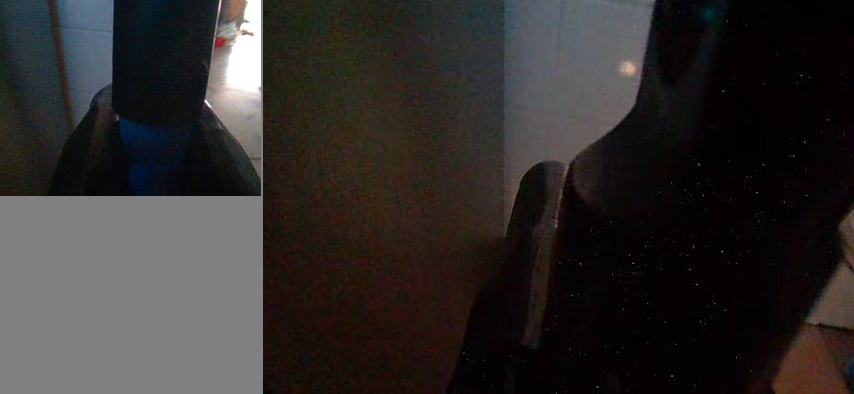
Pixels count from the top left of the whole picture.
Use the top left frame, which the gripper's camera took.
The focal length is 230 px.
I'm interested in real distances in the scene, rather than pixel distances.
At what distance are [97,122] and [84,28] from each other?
66.3cm

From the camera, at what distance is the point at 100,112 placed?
0.065 m

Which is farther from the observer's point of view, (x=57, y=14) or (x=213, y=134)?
(x=57, y=14)

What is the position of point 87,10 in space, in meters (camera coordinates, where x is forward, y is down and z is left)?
(0.646, -0.250, 0.123)

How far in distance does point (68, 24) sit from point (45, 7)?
0.282 ft

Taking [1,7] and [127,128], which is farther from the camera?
[1,7]

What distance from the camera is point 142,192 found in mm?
70

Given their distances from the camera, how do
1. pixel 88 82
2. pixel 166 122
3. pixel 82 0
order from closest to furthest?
1. pixel 166 122
2. pixel 82 0
3. pixel 88 82

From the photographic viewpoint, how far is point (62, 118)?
79.3cm

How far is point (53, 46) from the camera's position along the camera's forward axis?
686 mm

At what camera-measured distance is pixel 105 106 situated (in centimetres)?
6.7

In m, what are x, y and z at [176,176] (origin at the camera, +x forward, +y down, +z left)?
(0.069, 0.022, -0.013)

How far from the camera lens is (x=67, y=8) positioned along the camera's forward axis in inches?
25.99

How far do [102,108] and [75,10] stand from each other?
66.1 cm

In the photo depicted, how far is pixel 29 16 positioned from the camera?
56.7 cm

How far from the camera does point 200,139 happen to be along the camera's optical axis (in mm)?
63

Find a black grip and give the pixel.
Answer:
(168,34)
